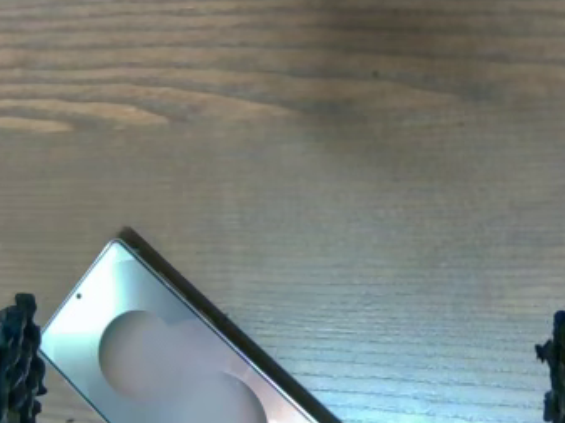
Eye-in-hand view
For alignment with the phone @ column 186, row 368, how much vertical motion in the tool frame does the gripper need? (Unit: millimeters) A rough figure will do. down: 152 millimeters
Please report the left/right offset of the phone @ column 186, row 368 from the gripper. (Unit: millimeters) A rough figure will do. left: 62 millimeters
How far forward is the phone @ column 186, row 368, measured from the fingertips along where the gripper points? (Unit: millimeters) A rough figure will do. 131 millimeters
